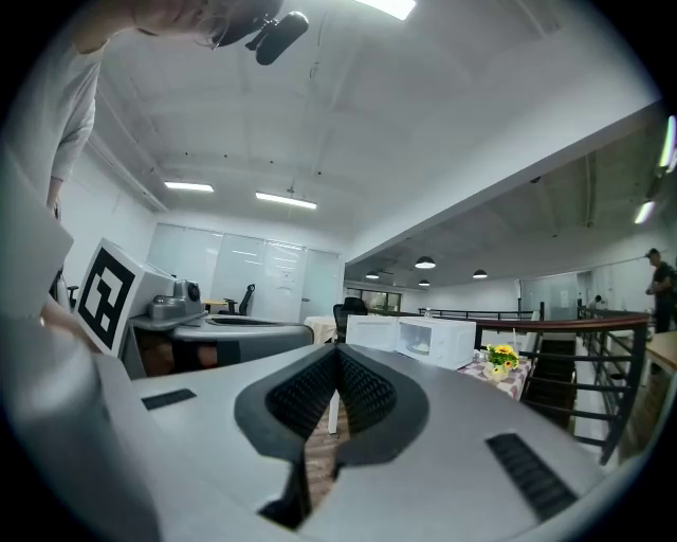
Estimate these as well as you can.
the microwave near (423, 340) depth (from camera) = 1.04 meters
distance from camera to the spot at (290, 343) = 0.11 meters
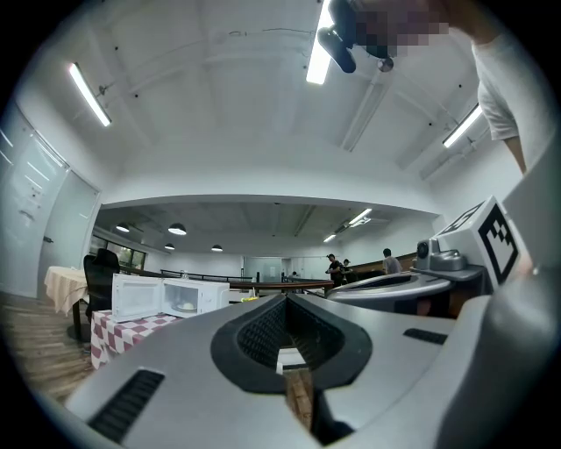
the microwave near (166, 298) depth (from camera) = 0.70 meters
distance from camera to the spot at (205, 295) = 0.67 meters
